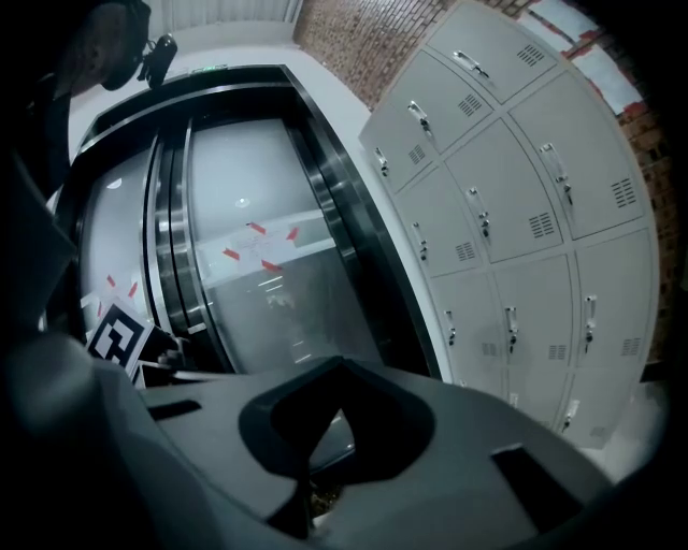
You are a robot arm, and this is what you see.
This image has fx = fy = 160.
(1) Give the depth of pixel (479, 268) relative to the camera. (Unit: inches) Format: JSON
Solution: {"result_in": 20.2}
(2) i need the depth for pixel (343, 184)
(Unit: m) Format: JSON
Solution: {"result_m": 0.798}
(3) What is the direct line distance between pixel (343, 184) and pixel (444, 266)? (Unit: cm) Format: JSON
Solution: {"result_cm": 65.0}
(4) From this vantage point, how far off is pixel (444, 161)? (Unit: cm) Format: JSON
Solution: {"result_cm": 49.2}
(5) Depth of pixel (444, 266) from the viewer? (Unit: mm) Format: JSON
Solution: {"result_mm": 655}
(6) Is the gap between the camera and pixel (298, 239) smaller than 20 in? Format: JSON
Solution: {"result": false}
